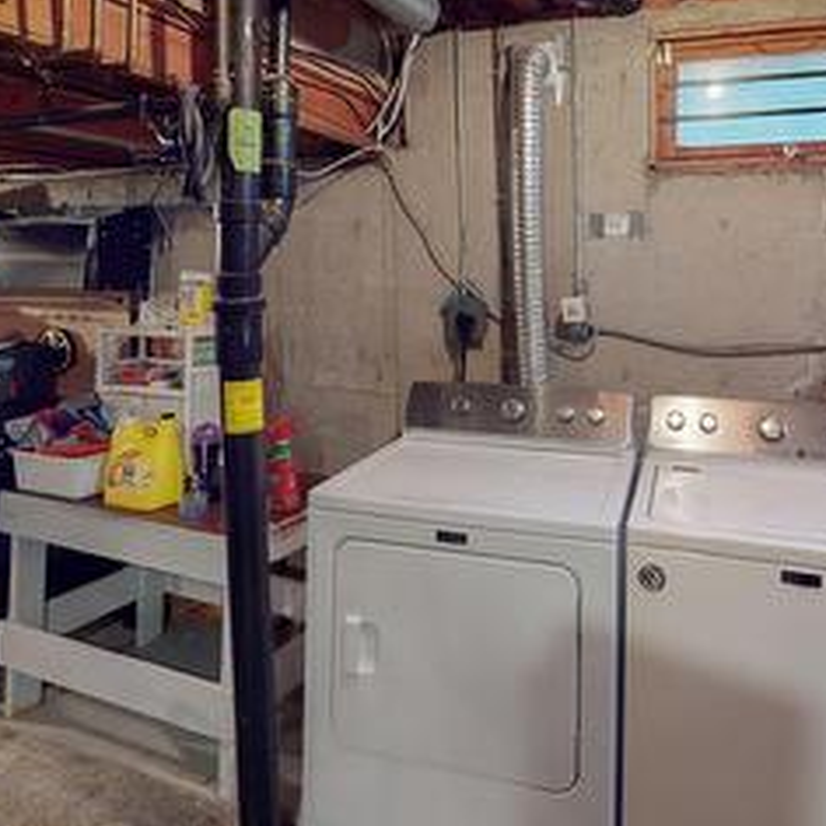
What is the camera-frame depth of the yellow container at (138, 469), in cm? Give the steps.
Edges: (143, 416), (143, 513)
Actual size across the view ≈ 28.6 cm
Apparent size = 513 - 416 = 97 px
Focal length ≈ 860 px
Distance = focal length · actual size / apparent size = 860 · 28.6 / 97 = 253.6 cm
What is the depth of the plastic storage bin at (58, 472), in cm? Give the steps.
Edges: (13, 473), (101, 478)
Actual size across the view ≈ 27.1 cm
Apparent size = √((101 - 13)² + (478 - 473)²) = 88 px
Distance = focal length · actual size / apparent size = 860 · 27.1 / 88 = 264.8 cm
